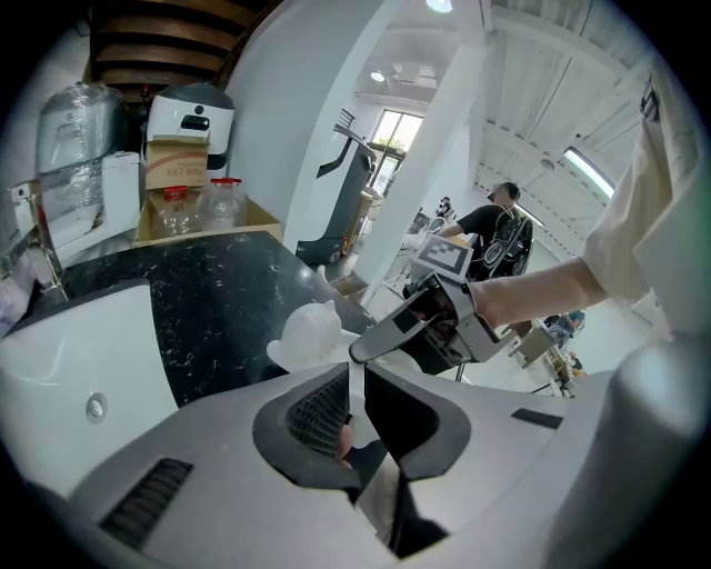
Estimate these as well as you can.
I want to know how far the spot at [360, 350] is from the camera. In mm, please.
160 mm
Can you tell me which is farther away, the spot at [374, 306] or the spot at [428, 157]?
The spot at [374, 306]
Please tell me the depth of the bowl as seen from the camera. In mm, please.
No bowl in view, so I can't say.
